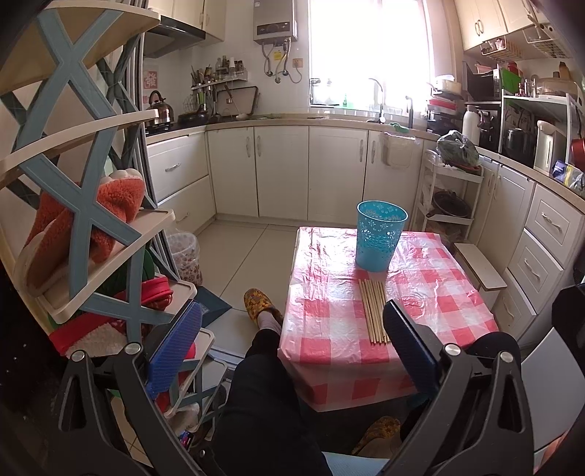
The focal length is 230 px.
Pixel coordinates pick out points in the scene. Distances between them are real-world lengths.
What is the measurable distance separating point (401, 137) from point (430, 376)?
130.3 centimetres

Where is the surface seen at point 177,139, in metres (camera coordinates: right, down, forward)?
(-0.696, -0.603, 1.157)

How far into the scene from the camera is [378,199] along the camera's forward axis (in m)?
1.42

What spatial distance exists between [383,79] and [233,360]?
7.262ft

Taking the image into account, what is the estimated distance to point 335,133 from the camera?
1.28 m

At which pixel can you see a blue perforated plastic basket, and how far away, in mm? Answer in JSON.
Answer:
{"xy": [380, 235], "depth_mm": 512}

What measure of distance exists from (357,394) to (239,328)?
0.66 m

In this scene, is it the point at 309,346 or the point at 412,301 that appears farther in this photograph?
the point at 412,301

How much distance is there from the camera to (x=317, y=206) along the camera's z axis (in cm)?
156.0

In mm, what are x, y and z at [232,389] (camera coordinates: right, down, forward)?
(-110, 283, 345)

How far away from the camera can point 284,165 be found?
1457 mm

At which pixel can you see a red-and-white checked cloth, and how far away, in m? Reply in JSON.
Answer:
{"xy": [328, 278], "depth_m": 0.560}

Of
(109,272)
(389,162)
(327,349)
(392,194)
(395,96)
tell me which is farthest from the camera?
(395,96)

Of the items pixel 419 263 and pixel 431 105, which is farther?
pixel 431 105

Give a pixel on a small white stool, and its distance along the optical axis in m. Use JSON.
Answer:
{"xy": [479, 268], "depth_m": 0.796}

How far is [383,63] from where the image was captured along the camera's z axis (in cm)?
139.2

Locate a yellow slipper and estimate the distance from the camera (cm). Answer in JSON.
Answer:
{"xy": [258, 300], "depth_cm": 94.2}

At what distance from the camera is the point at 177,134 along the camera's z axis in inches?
45.17

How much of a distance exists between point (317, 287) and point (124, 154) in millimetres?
505

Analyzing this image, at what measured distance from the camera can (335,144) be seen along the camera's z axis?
1.32m

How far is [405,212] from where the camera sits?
1.744ft
